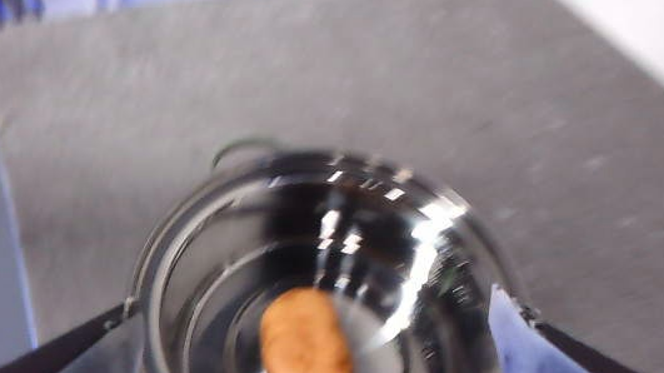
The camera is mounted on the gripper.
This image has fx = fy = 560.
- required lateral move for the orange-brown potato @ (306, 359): Left
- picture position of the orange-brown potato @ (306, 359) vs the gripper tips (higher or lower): Lower
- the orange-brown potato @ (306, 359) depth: 38.7 cm
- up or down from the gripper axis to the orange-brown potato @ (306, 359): Down
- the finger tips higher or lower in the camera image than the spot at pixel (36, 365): Higher
